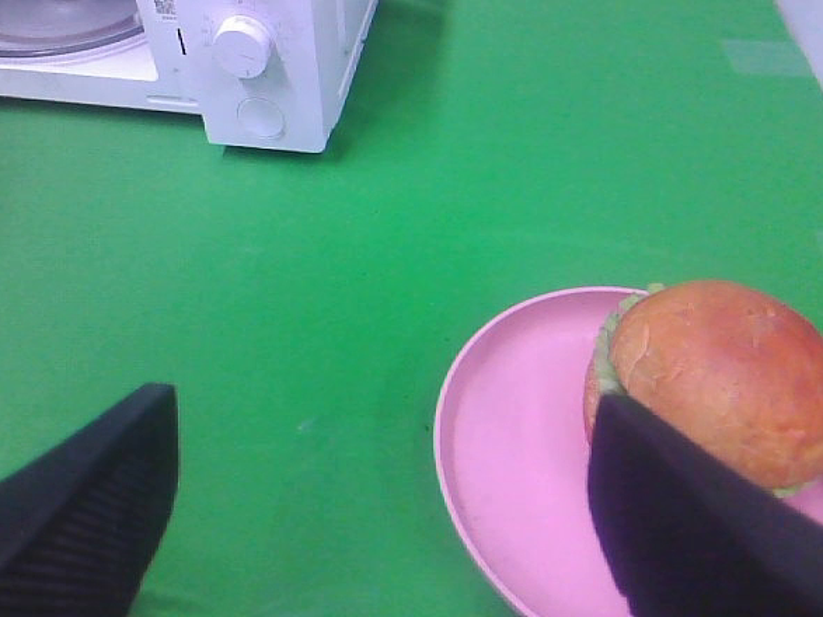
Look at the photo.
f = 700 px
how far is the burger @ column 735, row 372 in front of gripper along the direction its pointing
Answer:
roughly 0.150 m
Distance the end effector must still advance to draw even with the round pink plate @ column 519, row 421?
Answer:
roughly 0.226 m
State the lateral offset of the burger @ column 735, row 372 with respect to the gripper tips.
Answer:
0.144 m right
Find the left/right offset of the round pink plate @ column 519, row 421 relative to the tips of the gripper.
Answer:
0.075 m right
